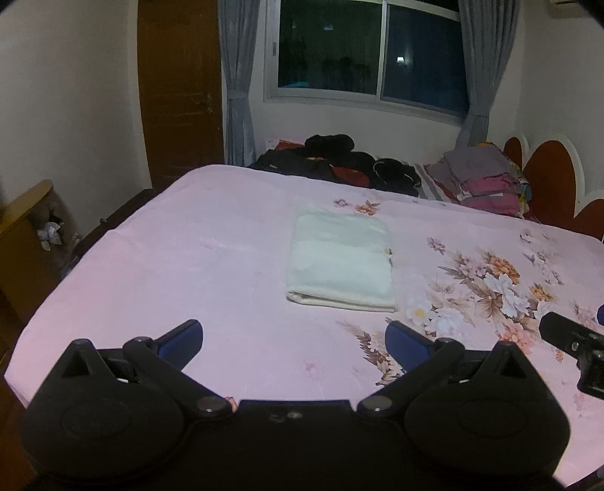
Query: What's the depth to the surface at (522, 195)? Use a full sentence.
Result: From the look of it, the surface at (522, 195) is 136 centimeters from the camera.
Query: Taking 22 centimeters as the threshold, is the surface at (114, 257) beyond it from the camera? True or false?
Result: True
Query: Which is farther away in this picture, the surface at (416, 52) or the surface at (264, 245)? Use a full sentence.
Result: Comparing how far the surface at (416, 52) and the surface at (264, 245) are from the camera, the farther is the surface at (416, 52).
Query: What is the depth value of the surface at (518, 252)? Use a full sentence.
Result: From the look of it, the surface at (518, 252) is 63 centimeters from the camera.
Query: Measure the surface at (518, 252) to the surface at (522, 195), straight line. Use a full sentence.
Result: Taking depth into account, the surface at (518, 252) and the surface at (522, 195) are 117 centimeters apart.
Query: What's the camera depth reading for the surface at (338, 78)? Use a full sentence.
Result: Measured from the camera, the surface at (338, 78) is 186 centimeters away.
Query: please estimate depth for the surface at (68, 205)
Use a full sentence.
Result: From where the picture was taken, the surface at (68, 205) is about 173 centimeters away.
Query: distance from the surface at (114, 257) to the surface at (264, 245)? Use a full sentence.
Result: As the crow flies, the surface at (114, 257) to the surface at (264, 245) is 34 centimeters.
